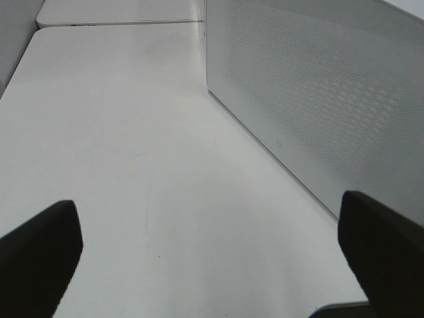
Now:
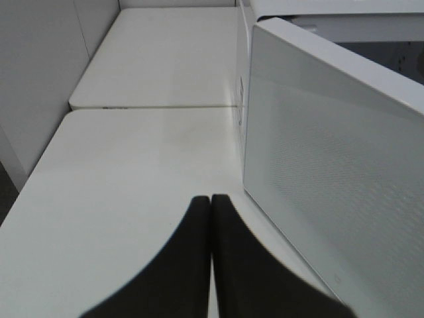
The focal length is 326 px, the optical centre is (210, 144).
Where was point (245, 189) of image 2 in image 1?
[209, 89]
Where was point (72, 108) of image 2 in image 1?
[40, 27]
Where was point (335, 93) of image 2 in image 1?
out of view
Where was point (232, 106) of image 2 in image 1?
[198, 21]
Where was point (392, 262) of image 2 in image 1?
[317, 117]
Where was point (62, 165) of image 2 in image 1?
[37, 77]
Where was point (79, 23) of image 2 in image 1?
out of view
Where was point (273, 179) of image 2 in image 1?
[231, 72]
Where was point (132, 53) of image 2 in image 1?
out of view
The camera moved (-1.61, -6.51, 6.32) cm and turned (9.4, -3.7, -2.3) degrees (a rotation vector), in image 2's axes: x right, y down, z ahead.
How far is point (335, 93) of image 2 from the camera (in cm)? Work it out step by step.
In image 1: out of view, so can't triangulate
Estimated depth ≈ 26.1 cm
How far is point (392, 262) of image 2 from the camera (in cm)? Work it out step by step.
In image 1: (317, 117)
Lens distortion: small
Corrected for the turn = (317, 117) rotated by (-9.4, 3.7, 2.3) degrees = (341, 175)
Shift in y = 175 - 262 = -87 px
Pixels from centre = 175 - 144 = 31 px
Depth = (focal length * move down - pixels from centre * move ahead) / shift = (326 * (-6.51) - 31 * 6.32) / (-87) = (-2122.26 - 195.92) / (-87) = -2318.18 / (-87) = 26.6 cm
